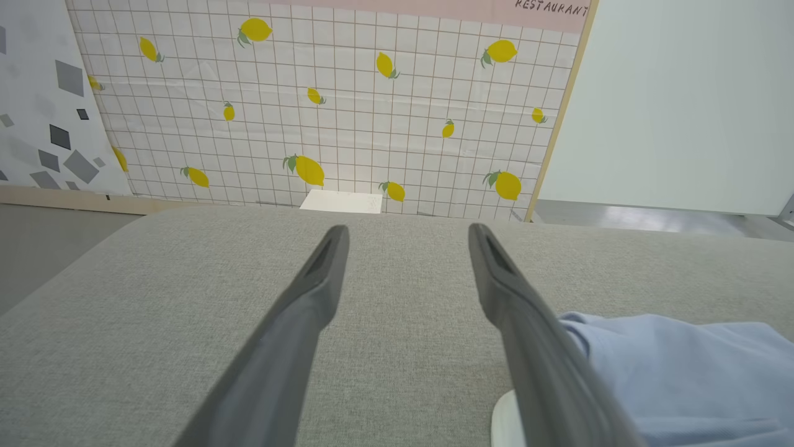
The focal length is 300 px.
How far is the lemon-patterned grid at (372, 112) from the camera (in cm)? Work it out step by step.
True size ≈ 123.5 cm
Opposite edges: (95, 92), (553, 125)
Size in pixels = √((553 − 95)² + (125 − 92)²) = 459 px
Distance from the camera = focal length × true size / size in pixels = 300 × 123.5 / 459 = 80.7 cm
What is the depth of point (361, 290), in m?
0.268
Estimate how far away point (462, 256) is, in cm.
32.3
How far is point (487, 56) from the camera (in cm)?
72.5
